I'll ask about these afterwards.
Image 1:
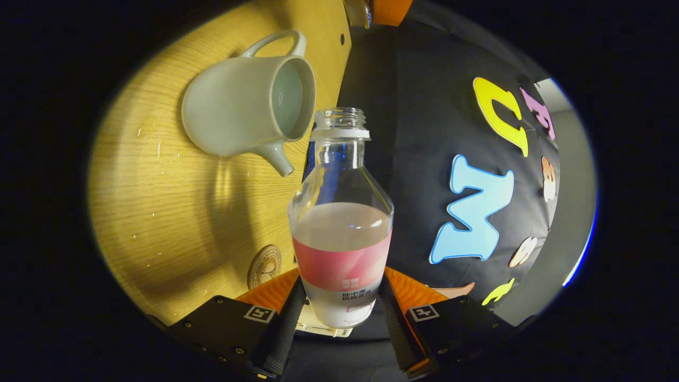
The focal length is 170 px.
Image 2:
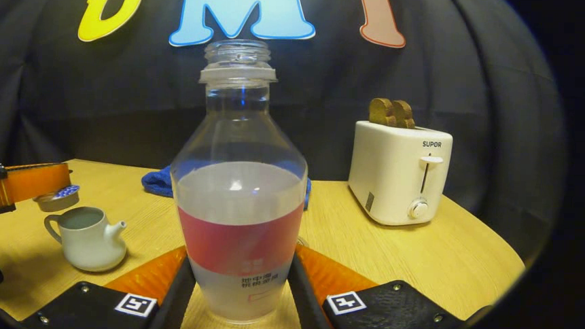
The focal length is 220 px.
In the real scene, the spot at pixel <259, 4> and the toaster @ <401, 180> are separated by 51 centimetres, point to point.
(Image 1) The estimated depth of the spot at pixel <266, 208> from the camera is 22 centimetres.
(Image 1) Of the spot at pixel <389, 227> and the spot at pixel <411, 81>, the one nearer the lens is the spot at pixel <389, 227>.
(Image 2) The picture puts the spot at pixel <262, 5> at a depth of 38 centimetres.
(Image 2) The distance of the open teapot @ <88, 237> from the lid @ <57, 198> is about 5 centimetres.
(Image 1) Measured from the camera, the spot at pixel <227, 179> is 14 centimetres away.
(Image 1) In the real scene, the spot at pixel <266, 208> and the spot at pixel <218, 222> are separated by 9 centimetres, point to point.
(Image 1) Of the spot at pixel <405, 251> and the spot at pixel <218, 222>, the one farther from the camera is the spot at pixel <405, 251>.
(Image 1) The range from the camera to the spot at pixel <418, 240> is 43 centimetres.
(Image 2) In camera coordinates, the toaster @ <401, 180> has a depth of 27 centimetres.
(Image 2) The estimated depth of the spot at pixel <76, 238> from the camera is 11 centimetres.
